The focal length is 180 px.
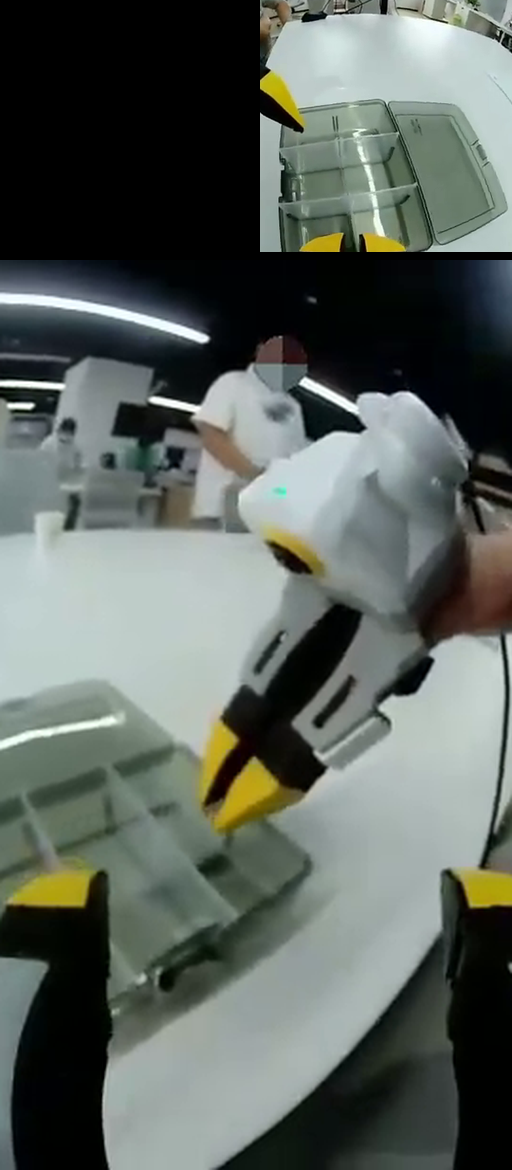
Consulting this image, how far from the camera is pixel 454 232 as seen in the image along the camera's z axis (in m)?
0.135

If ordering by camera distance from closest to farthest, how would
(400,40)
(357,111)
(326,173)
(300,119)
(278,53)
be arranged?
(300,119) < (326,173) < (357,111) < (278,53) < (400,40)

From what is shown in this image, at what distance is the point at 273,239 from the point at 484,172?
255mm

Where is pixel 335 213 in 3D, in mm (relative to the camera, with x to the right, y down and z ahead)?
(-46, 84, 150)

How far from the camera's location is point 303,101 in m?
0.255

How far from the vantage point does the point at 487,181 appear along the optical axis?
190 millimetres

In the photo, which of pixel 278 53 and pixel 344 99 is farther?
pixel 278 53

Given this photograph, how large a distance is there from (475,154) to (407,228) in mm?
130

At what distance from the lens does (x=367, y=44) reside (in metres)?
0.422

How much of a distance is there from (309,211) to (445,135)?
0.604ft

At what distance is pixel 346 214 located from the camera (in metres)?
0.158

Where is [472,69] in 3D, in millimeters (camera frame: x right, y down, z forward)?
(253, -167, 448)

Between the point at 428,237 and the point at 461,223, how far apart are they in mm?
50

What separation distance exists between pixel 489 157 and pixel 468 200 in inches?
4.29

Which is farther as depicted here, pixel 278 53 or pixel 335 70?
pixel 278 53

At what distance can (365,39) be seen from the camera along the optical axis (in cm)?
44.9

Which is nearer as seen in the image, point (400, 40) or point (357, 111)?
point (357, 111)

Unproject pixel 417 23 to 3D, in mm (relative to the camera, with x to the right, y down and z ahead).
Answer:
(154, -432, 658)

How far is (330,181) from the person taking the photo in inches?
7.06

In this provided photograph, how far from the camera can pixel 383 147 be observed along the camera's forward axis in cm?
18.1

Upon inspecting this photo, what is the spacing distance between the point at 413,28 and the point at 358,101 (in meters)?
0.544

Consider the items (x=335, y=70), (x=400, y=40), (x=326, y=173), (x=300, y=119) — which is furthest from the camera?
(x=400, y=40)

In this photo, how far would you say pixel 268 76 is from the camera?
0.331ft
